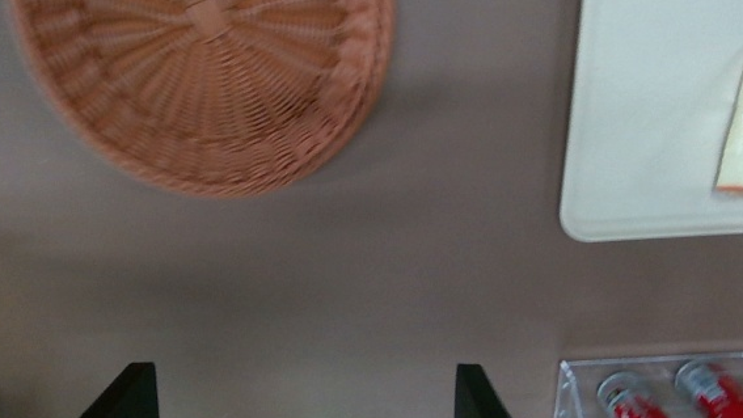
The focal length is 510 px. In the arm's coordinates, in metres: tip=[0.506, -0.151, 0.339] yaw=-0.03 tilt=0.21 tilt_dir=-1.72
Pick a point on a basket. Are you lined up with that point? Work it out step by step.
Basket: at (206, 28)
Going straight down, the gripper lands at: (340, 145)
Offset right in the picture: about -0.113 m
Offset up in the picture: about 0.093 m
Picture right, in the arm's axes = (cos(yaw), sin(yaw)) = (cos(-0.03), sin(-0.03)) = (1.000, -0.030)
Picture up, in the arm's axes = (-sin(yaw), cos(yaw)) = (0.030, 1.000)
Move = offset right * picture right + offset up * picture up = -0.113 * (1.000, -0.030) + 0.093 * (0.030, 1.000) = (-0.110, 0.096) m
Target = tip + move = (0.506, -0.151) + (-0.110, 0.096) = (0.396, -0.055) m
Length of the move = sqrt((-0.110)^2 + 0.096^2) = 0.146 m
Lined up (within 0.02 m)? 0.146 >= 0.02, so no
